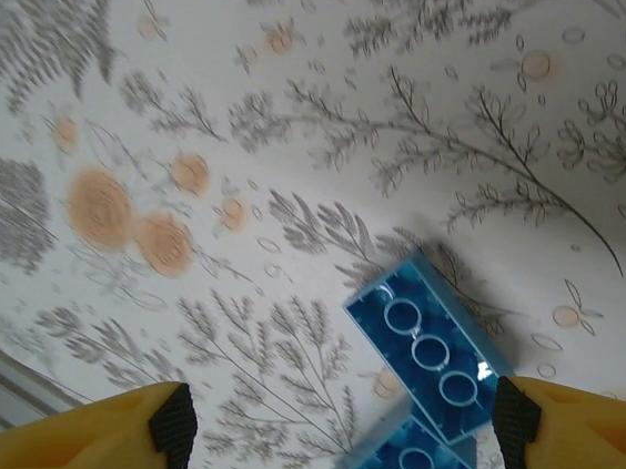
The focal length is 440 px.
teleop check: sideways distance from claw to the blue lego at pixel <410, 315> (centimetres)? right by 2.5 cm
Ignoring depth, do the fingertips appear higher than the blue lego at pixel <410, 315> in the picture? no
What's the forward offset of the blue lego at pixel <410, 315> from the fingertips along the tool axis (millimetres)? 59 mm
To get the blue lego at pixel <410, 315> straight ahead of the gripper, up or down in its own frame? down
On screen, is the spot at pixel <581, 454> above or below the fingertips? below
